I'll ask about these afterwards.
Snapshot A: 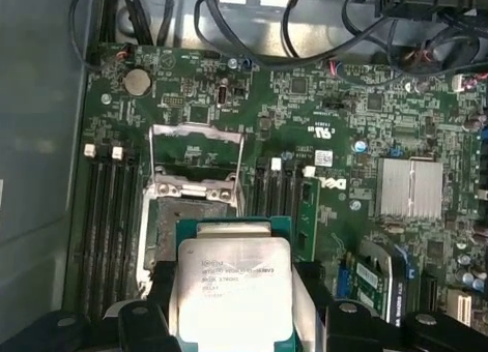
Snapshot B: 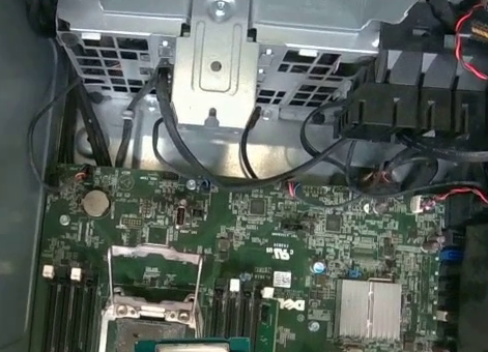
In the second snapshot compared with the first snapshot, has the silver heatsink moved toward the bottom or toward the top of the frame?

Toward the bottom.

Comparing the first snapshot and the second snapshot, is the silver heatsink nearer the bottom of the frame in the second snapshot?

Yes.

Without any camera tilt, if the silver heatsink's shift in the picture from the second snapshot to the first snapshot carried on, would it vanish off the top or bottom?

Top.

